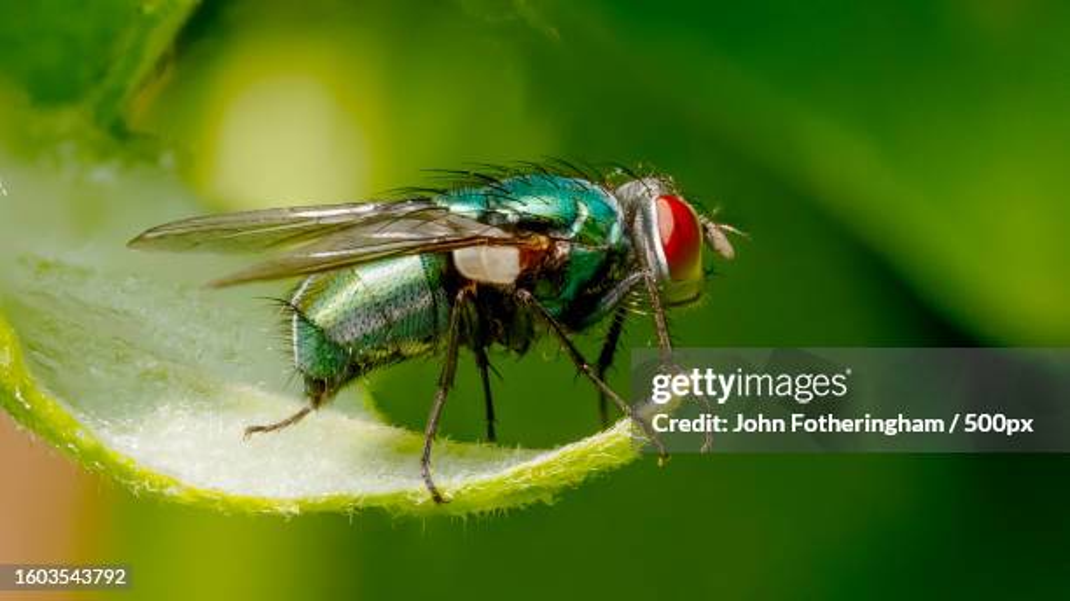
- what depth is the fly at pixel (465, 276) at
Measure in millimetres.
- 43 millimetres.
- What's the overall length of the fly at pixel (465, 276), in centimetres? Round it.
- 1 centimetre.
